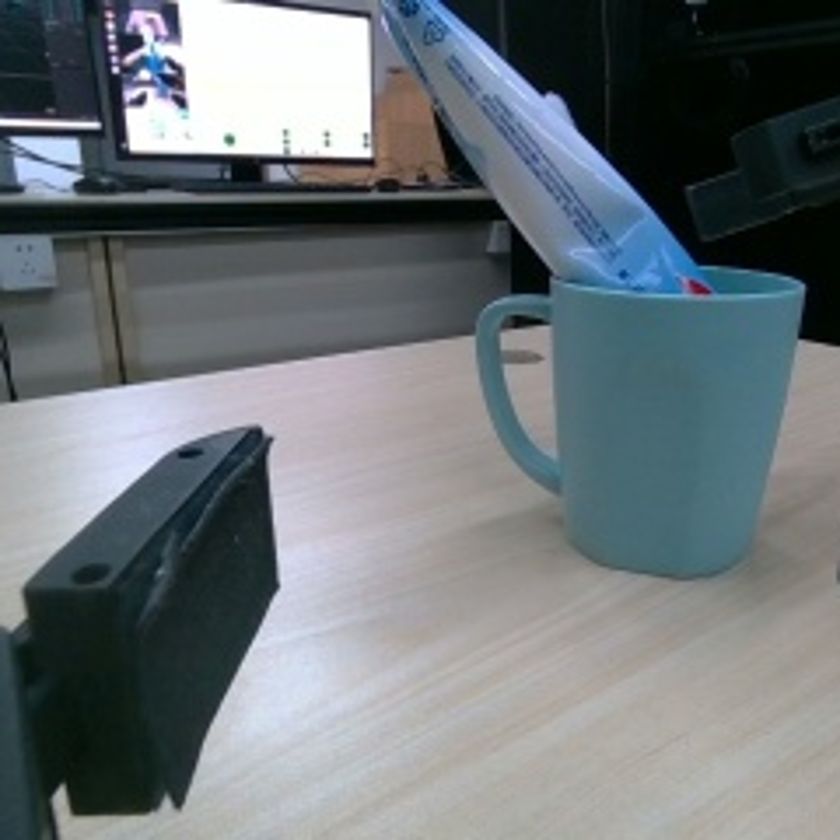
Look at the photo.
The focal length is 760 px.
<question>Tell me if the teal ceramic mug would slide into a 63 mm opening without touching the sides.</question>
<answer>No</answer>
<question>Estimate the camera's range to the toothpaste tube.</question>
<answer>It's about 261 mm away.</answer>
<question>In this picture, how far from the camera is the teal ceramic mug?</question>
<answer>About 242 mm.</answer>
